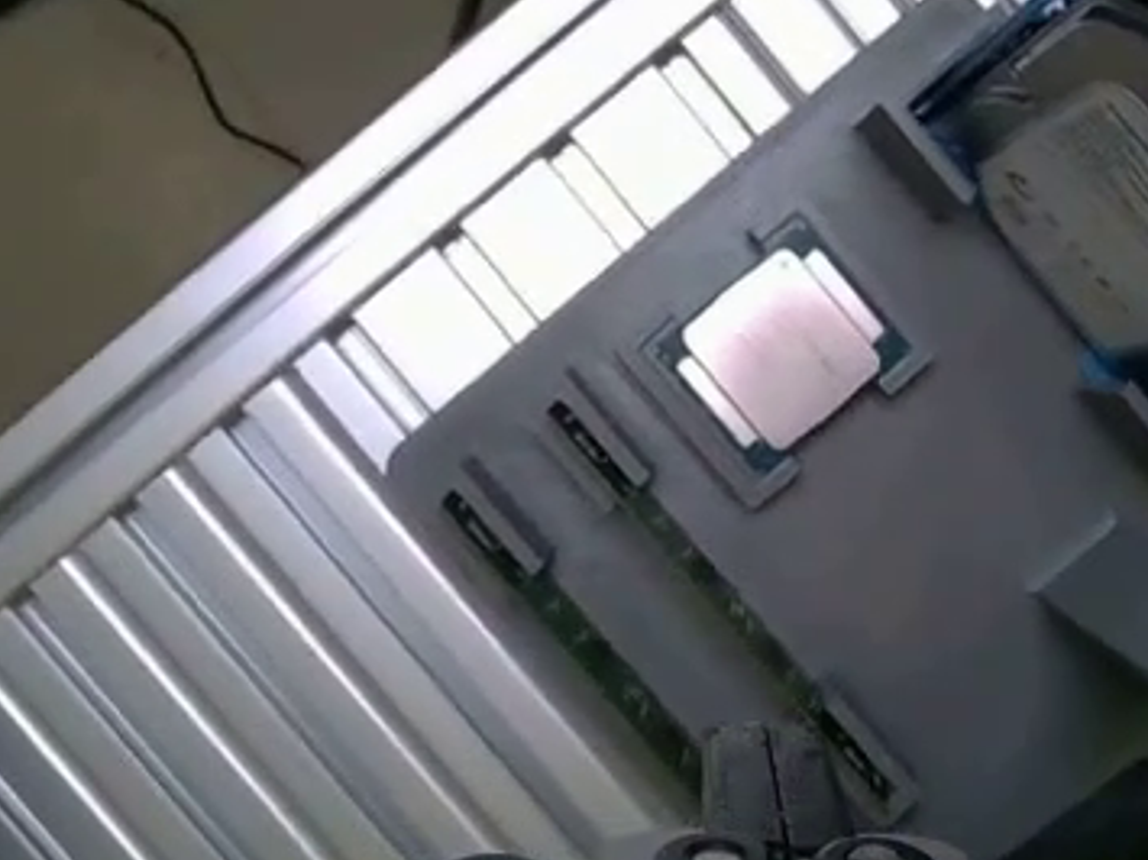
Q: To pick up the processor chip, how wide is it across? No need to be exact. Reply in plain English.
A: 50 millimeters or so.
